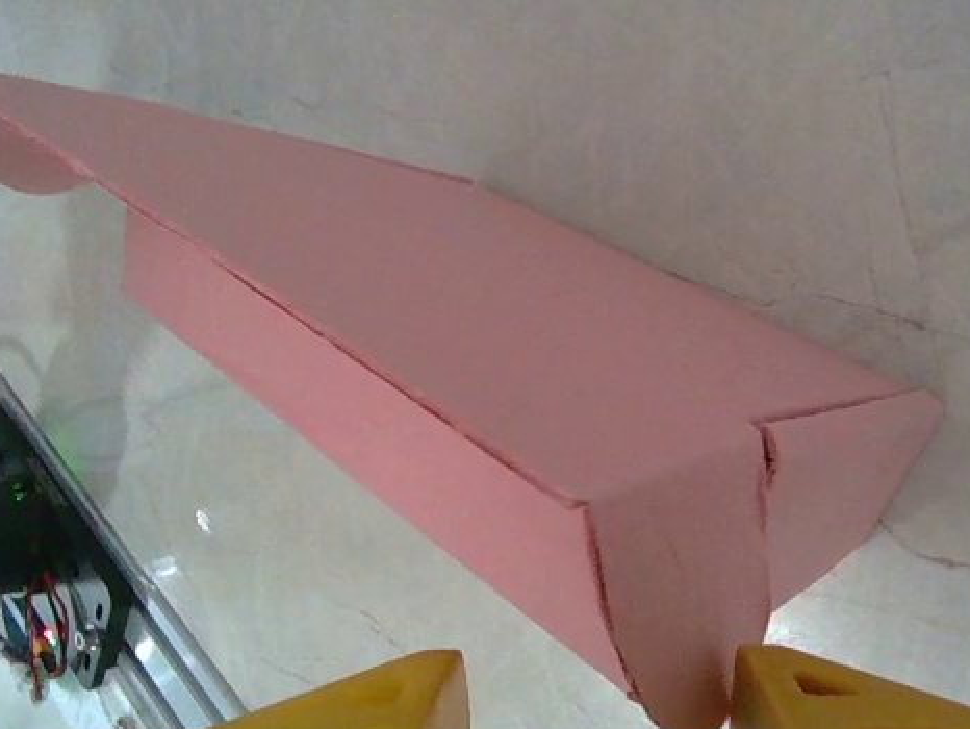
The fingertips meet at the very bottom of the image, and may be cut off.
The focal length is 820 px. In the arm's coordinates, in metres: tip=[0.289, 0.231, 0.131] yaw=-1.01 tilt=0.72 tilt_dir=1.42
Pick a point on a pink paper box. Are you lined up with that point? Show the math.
Pink paper box: pixel (646, 461)
Where the gripper would land if it went straight down: (878, 525)
Gap right in the picture: about 0.011 m (measured parallel to the ground, though from here the point appears left of the landing spot)
Gap up in the picture: about 0.027 m
Picture right, in the arm's axes = (cos(yaw), sin(yaw)) = (cos(-1.01), sin(-1.01)) = (0.532, -0.847)
Picture up, in the arm's axes = (-sin(yaw), cos(yaw)) = (0.847, 0.532)
Move = gap right * picture right + gap up * picture up = 0.011 * (0.532, -0.847) + 0.027 * (0.847, 0.532) = (0.029, 0.005) m
Goal = tip + move = (0.289, 0.231) + (0.029, 0.005) = (0.318, 0.236) m
Length of the move = sqrt(0.029^2 + 0.005^2) = 0.029 m
Lined up (within 0.02 m)? 0.029 >= 0.02, so no
